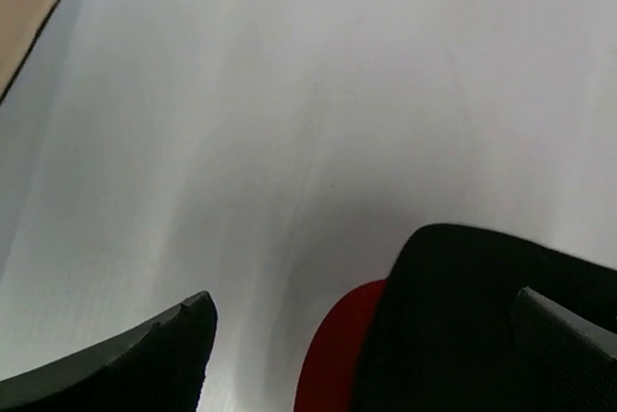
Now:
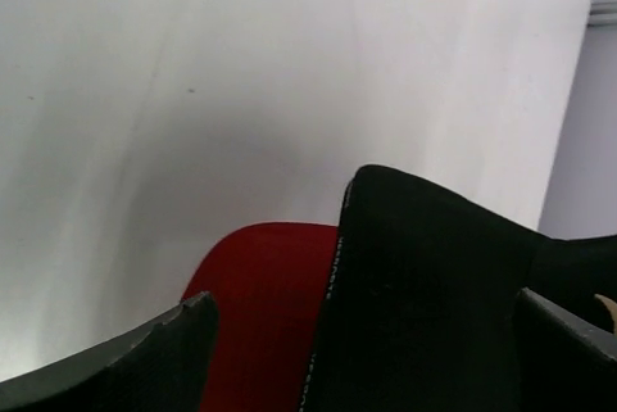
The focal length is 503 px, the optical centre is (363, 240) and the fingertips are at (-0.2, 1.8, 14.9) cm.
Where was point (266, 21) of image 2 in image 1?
[384, 125]
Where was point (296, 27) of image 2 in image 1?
[410, 124]
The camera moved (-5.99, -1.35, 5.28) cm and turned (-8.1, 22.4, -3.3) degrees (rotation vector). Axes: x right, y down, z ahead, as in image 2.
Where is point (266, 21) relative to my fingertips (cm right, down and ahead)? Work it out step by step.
Same point in image 1: (384, 125)
Lens distortion: small
With the camera's turn undone = (384, 125) rotated by (8.1, -22.4, 3.3) degrees = (186, 32)
Parallax in x = 186 − 266 = -80 px
Pixels from centre = 186 − 363 = -177 px
Depth = (focal length × move right − pixels from centre × move ahead) ÷ parallax = (503 × (-5.99) − (-177) × 5.28) ÷ (-80) = (-3012.97 − (-934.56)) ÷ (-80) = -2078.41 ÷ (-80) = 26.0 cm
Right of the camera = (x − centre x) × depth ÷ focal length = (266 − 363) × 26.0 ÷ 503 = -5.0 cm
Down from the camera = (y − centre y) × depth ÷ focal length = (21 − 240) × 26.0 ÷ 503 = -11.3 cm
From the fingertips = (right, down, depth) − fingertips = (-5.0, -11.3, 26.0) − (-0.2, 1.8, 14.9) = (-4.8, -13.1, 11.1) cm
Between the fingers? no
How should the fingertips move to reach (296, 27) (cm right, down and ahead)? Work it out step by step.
Same point in image 1: (410, 124)
Lens distortion: small
With the camera's turn undone = (410, 124) rotated by (8.1, -22.4, 3.3) degrees = (216, 36)
Parallax in x = 216 − 296 = -80 px
Pixels from centre = 216 − 363 = -147 px
Depth = (focal length × move right − pixels from centre × move ahead) ÷ parallax = (503 × (-5.99) − (-147) × 5.28) ÷ (-80) = (-3012.97 − (-776.16)) ÷ (-80) = -2236.81 ÷ (-80) = 28.0 cm
Right of the camera = (x − centre x) × depth ÷ focal length = (296 − 363) × 28.0 ÷ 503 = -3.7 cm
Down from the camera = (y − centre y) × depth ÷ focal length = (27 − 240) × 28.0 ÷ 503 = -11.9 cm
From the fingertips = (right, down, depth) − fingertips = (-3.7, -11.9, 28.0) − (-0.2, 1.8, 14.9) = (-3.5, -13.7, 13.1) cm
Between the fingers? no
